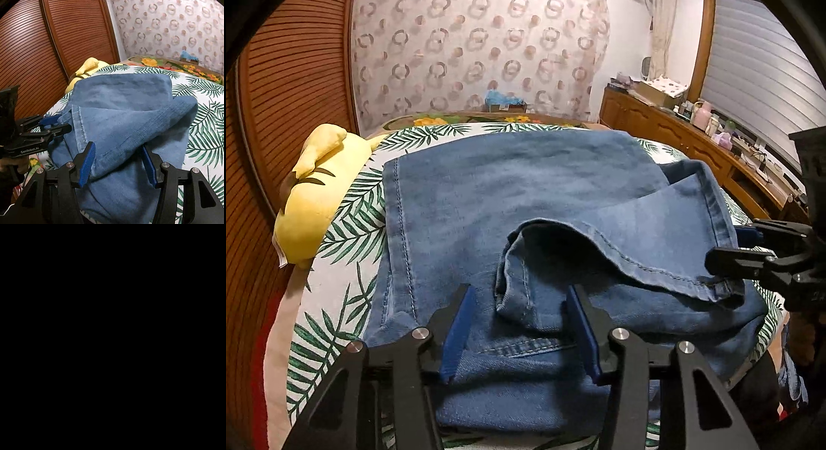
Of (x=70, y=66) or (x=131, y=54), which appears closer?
(x=70, y=66)

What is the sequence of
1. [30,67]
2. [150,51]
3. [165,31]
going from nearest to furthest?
[30,67] → [165,31] → [150,51]

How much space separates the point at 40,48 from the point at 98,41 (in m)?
0.604

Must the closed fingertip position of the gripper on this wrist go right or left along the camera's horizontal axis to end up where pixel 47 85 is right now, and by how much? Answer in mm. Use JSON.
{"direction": "left", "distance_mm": 470}

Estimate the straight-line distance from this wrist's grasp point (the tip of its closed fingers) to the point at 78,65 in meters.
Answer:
0.908

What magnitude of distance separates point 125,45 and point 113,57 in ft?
3.373

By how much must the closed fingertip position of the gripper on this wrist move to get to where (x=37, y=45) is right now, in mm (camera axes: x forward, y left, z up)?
(391, 516, 512)

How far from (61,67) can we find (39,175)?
85.4 cm

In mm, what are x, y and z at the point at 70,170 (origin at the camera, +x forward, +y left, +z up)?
(70, 32, -43)

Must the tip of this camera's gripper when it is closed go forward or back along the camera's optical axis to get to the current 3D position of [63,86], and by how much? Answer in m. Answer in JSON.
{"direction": "forward", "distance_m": 0.669}

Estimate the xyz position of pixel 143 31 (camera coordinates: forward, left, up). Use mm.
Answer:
(1531, -538, 1448)

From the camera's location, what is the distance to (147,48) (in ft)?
5.692

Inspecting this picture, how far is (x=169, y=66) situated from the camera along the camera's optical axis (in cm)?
106.0

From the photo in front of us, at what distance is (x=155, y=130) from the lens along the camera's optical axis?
10.6 centimetres

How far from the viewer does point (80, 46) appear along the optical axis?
0.813 m

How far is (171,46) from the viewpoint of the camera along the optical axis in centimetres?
146.2

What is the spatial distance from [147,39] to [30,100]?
197.8 cm

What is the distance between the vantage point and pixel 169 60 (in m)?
1.207

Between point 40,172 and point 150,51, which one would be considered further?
point 150,51

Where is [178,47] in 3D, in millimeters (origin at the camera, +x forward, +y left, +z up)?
(1397, -1105, 1138)

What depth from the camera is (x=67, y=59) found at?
753 millimetres

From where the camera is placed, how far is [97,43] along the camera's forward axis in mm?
954

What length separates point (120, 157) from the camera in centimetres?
10.9

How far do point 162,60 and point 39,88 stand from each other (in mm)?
1361

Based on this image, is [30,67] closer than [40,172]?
No

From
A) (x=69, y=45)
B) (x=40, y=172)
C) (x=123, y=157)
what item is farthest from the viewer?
(x=69, y=45)

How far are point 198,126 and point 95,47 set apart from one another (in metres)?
1.082
